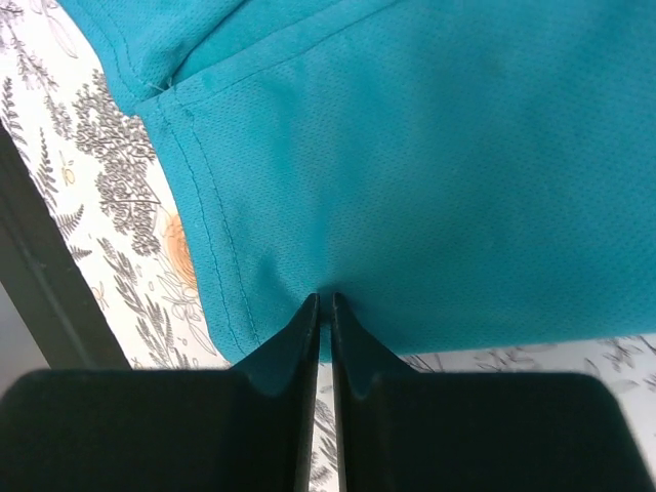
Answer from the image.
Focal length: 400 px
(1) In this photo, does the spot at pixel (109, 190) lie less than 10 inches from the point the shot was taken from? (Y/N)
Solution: Y
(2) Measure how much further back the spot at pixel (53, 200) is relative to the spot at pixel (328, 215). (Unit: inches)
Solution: Roughly 3.8 inches.
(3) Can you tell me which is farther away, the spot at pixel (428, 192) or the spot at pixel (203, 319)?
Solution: The spot at pixel (203, 319), it's more distant.
